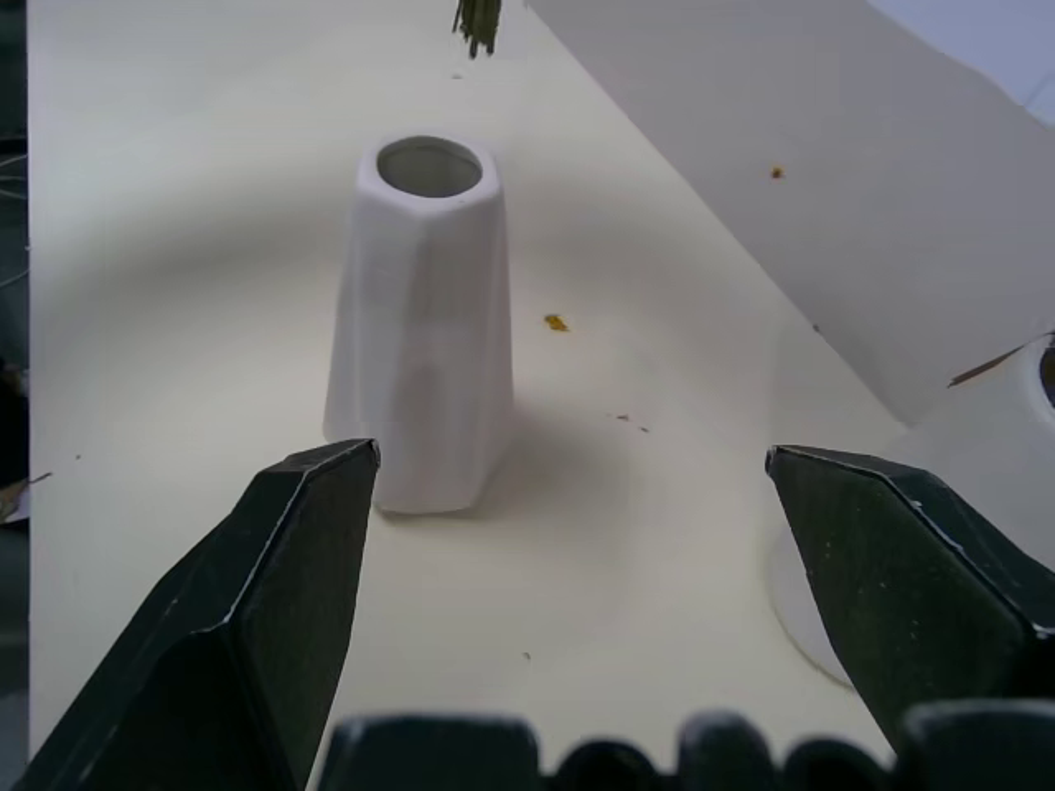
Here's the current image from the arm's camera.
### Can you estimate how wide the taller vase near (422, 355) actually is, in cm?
~5.7 centimeters

